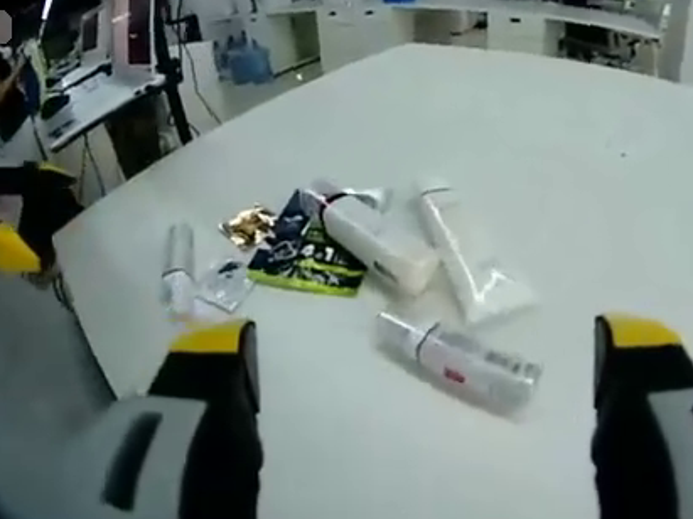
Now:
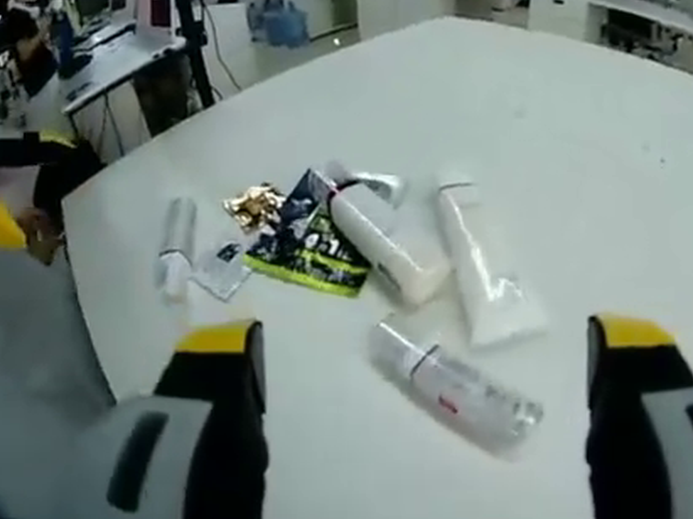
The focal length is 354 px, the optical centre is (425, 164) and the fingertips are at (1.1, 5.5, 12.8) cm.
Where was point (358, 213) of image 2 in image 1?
[350, 221]
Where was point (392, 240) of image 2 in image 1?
[383, 241]
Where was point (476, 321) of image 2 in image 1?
[468, 304]
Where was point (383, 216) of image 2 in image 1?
[372, 221]
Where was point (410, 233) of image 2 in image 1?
[398, 234]
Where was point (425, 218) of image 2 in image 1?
[409, 220]
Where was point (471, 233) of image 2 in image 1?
[450, 229]
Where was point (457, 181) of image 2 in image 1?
[436, 186]
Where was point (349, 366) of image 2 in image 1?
[357, 355]
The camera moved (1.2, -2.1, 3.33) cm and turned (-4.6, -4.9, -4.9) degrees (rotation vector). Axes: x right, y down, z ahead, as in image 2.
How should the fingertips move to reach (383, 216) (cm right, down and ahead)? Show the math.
Same point in image 1: (372, 221)
Lens distortion: small
With the camera's turn undone = (372, 221) rotated by (4.6, 4.9, 4.9) degrees = (400, 188)
Disparity in y = 188 - 216 = -28 px
Pixels from centre = 188 - 164 = 24 px
Depth = (focal length * move down - pixels from centre * move ahead) / disparity = (354 * (-2.1) - 24 * 3.33) / (-28) = (-743.4 - 79.92) / (-28) = -823.32 / (-28) = 29.4 cm
Right of the camera = (x - centre x) * depth / focal length = (383 - 425) * 29.4 / 354 = -3.5 cm
Down from the camera = (y - centre y) * depth / focal length = (216 - 164) * 29.4 / 354 = 4.3 cm
From the fingertips = (right, down, depth) - fingertips = (-3.5, 4.3, 29.4) - (1.1, 5.5, 12.8) = (-4.6, -1.2, 16.6) cm
Between the fingers? no
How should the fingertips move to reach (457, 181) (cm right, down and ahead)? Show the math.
Same point in image 1: (436, 186)
Lens distortion: small
With the camera's turn undone = (436, 186) rotated by (4.6, 4.9, 4.9) degrees = (466, 160)
Disparity in y = 160 - 181 = -21 px
Pixels from centre = 160 - 164 = -4 px
Depth = (focal length * move down - pixels from centre * move ahead) / disparity = (354 * (-2.1) - (-4) * 3.33) / (-21) = (-743.4 - (-13.32)) / (-21) = -730.08 / (-21) = 34.8 cm
Right of the camera = (x - centre x) * depth / focal length = (457 - 425) * 34.8 / 354 = 3.1 cm
Down from the camera = (y - centre y) * depth / focal length = (181 - 164) * 34.8 / 354 = 1.7 cm
From the fingertips = (right, down, depth) - fingertips = (3.1, 1.7, 34.8) - (1.1, 5.5, 12.8) = (2.0, -3.8, 22.0) cm
Between the fingers? no
